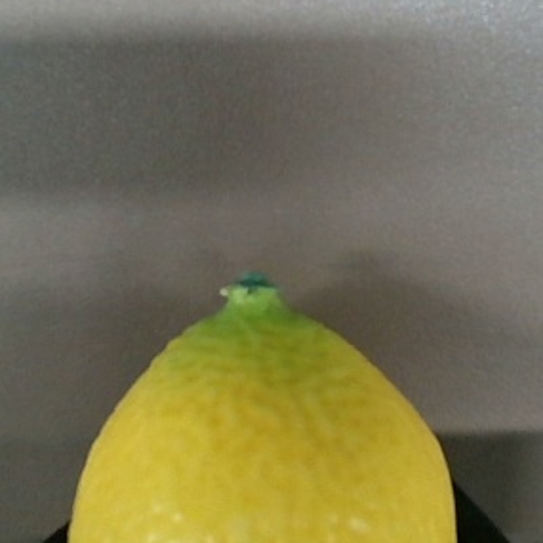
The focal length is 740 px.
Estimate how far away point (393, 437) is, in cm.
10.5
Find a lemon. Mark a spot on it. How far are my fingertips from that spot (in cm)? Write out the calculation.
Where the fingertips would meet: at (291, 479), depth ≈ 16.4 cm
Lemon: at (265, 502), depth ≈ 9.2 cm
Ahead = object depth - fingertip depth = 9.2 - 16.4 = -7.2 cm
Right of the fingertips ≈ 0.2 cm
Down from the fingertips ≈ -2.3 cm
Straight-line distance = √(ahead² + right² + down²) = √((-7.2)² + 0.2² + (-2.3)²) = 7.6 cm
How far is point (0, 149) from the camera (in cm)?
13.6
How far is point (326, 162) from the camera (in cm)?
13.6
